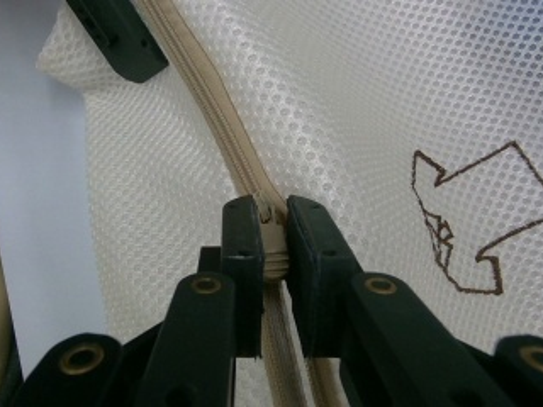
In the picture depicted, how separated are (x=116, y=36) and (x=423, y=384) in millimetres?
143

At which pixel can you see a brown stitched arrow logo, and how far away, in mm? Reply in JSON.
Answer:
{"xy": [487, 217], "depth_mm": 159}

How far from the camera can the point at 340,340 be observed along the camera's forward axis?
7.7 centimetres

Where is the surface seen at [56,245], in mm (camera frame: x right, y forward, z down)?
(-93, 152, 18)

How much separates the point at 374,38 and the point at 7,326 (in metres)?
0.258

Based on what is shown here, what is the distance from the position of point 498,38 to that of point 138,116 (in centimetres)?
16.3

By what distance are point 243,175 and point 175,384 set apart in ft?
0.205

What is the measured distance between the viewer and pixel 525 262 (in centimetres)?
15.4

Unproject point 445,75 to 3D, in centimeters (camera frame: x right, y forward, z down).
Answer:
(7.9, 17.5, -5.8)

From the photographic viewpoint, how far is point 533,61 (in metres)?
0.168

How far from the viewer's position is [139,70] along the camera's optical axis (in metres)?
0.147

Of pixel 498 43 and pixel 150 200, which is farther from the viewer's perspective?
pixel 498 43

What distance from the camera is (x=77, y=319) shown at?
14.4 cm

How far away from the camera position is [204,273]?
0.070 metres

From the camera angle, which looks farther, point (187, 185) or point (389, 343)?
point (187, 185)

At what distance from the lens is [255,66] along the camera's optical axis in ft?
0.378

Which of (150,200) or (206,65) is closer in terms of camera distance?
(206,65)

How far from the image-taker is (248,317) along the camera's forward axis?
7.5cm
